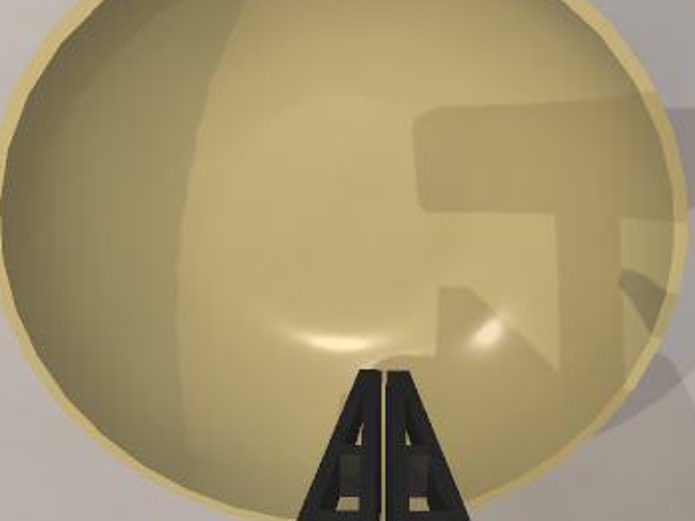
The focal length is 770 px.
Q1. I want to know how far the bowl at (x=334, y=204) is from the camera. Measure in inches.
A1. 8.3 in.

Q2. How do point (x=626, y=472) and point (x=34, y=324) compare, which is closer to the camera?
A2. Looks like point (x=34, y=324).

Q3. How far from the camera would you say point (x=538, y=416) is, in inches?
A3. It's about 8.2 in away.

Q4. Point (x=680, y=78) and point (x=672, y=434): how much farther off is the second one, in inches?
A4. About 2.1 in.

